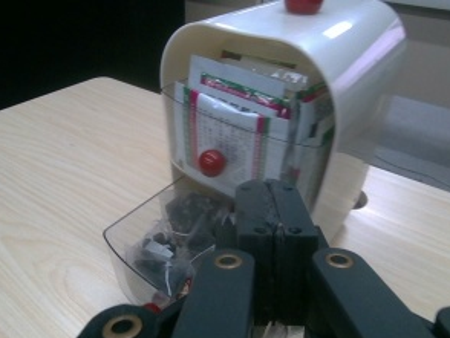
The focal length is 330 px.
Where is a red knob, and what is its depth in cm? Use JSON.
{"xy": [211, 162], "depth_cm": 20.2}
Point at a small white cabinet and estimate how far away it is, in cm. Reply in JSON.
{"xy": [354, 52], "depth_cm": 18.8}
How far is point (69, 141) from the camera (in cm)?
47.6
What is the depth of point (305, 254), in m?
0.082
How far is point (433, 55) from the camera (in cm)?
128.9
